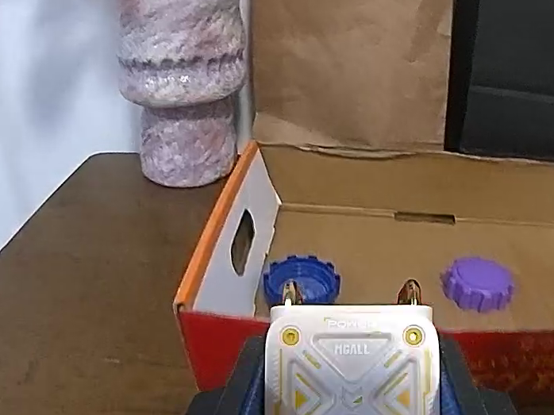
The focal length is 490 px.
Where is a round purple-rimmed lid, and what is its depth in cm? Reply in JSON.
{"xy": [482, 286], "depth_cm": 35.0}
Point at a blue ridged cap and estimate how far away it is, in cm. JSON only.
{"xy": [314, 274], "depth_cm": 34.4}
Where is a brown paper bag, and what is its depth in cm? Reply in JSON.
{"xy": [350, 9], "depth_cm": 44.4}
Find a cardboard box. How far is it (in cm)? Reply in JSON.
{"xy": [398, 217], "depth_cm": 45.9}
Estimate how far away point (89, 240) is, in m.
0.397
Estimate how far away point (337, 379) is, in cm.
10.2
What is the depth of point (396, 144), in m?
0.494
